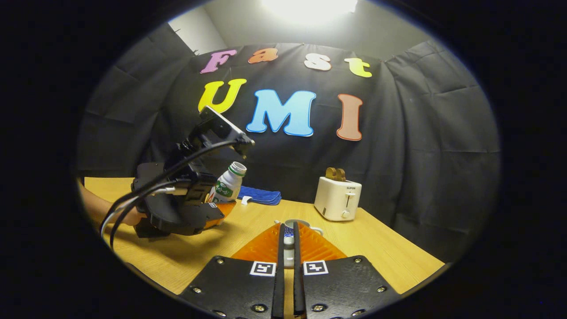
[INFO] the point at (x=244, y=126) range from camera: 76 centimetres
[INFO] depth reading for the point at (x=327, y=70): 74 centimetres
[INFO] the point at (x=356, y=79) camera distance: 71 centimetres
[INFO] the point at (x=390, y=116) distance from lens: 62 centimetres
[INFO] lens-to-point at (x=386, y=206) distance: 53 centimetres
